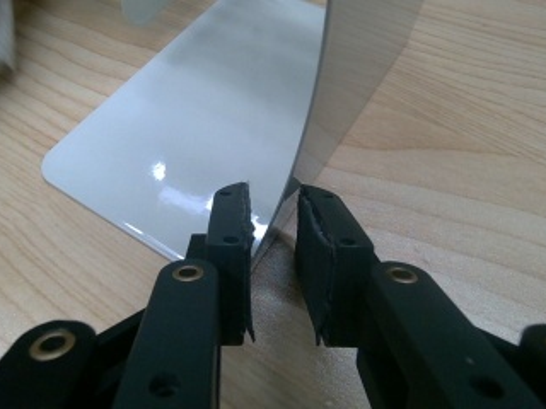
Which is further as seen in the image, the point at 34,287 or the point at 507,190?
the point at 507,190

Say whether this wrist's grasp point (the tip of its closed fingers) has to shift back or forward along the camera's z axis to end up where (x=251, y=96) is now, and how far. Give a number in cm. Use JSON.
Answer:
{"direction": "forward", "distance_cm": 3.3}

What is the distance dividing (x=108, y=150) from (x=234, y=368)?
0.283 ft

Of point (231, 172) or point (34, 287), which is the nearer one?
point (34, 287)

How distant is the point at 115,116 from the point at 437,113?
0.403 feet

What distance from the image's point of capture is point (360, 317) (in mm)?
75

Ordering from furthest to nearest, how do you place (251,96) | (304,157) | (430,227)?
(251,96) → (430,227) → (304,157)

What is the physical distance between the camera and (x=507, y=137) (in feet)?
0.463

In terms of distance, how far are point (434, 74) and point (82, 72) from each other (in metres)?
0.146

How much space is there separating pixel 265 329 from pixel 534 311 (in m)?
0.075

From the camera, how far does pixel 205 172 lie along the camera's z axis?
126mm

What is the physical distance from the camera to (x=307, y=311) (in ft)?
0.341

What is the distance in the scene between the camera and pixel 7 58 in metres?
0.146

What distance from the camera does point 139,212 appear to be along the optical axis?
11.7 cm

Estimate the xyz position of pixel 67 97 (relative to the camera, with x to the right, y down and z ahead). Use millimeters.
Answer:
(-83, -43, 142)

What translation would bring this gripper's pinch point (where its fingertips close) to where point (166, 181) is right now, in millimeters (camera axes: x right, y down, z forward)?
(-36, -14, 11)

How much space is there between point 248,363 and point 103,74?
0.419ft

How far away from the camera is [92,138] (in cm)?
13.2

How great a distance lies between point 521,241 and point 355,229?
0.072 m

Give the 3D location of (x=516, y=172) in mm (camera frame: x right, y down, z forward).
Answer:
(83, -11, 133)

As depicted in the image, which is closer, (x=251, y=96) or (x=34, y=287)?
(x=34, y=287)

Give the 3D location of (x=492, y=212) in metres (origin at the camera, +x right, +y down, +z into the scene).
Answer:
(0.070, 0.002, 0.124)

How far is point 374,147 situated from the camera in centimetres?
13.5

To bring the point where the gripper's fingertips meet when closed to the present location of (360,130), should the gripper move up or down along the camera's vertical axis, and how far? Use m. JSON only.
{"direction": "up", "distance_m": 0.034}

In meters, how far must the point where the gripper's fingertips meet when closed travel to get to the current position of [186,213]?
0.028

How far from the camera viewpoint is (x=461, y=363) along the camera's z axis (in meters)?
0.051

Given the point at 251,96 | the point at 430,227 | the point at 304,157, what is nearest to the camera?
the point at 304,157
